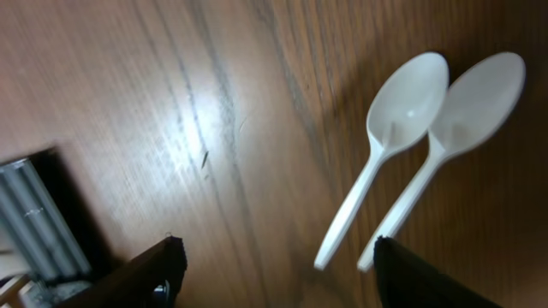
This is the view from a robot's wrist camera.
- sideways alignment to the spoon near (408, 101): 3 inches right
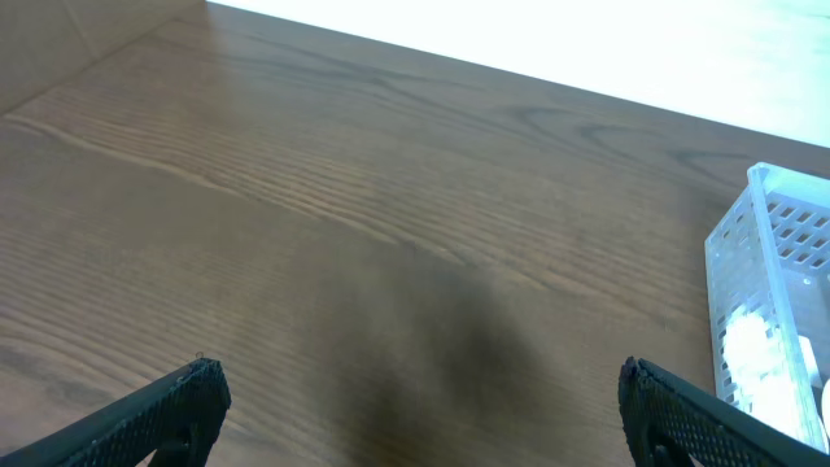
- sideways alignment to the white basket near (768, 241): 10 inches right
